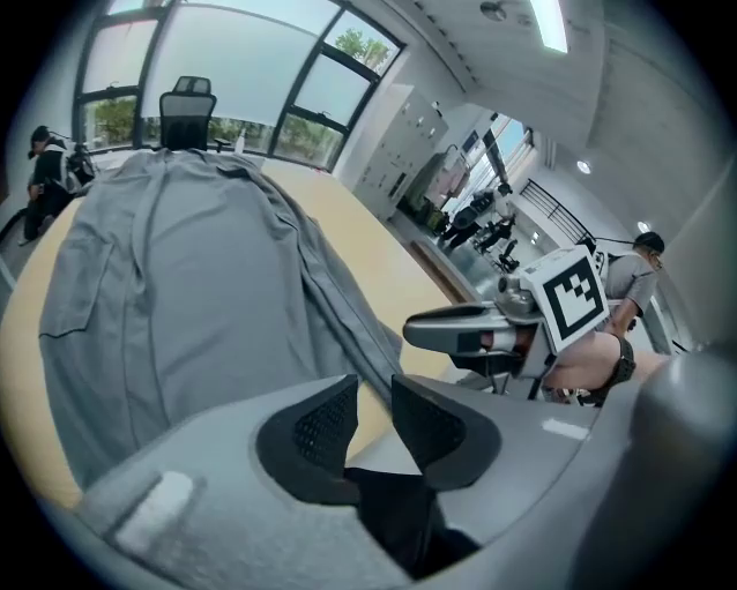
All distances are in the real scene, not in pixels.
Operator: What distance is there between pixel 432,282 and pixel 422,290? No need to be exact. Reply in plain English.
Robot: Between pixel 432,282 and pixel 422,290, the distance is 0.08m.
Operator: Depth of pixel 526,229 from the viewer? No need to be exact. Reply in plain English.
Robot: Relative to the camera, pixel 526,229 sits at a depth of 4.33m.
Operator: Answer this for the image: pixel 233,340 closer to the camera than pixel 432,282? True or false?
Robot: True
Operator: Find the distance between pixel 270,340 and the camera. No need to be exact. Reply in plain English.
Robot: The scene depth at pixel 270,340 is 0.20m.
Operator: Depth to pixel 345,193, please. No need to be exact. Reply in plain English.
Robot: Pixel 345,193 is at a depth of 0.71m.
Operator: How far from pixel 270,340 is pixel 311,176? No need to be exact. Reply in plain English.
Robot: The straight-line distance between pixel 311,176 and pixel 270,340 is 0.77m.
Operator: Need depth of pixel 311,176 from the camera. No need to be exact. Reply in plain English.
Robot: Seen from the camera, pixel 311,176 lies at a depth of 0.67m.
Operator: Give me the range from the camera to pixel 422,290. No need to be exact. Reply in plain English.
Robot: From the lens, pixel 422,290 is about 0.47m away.
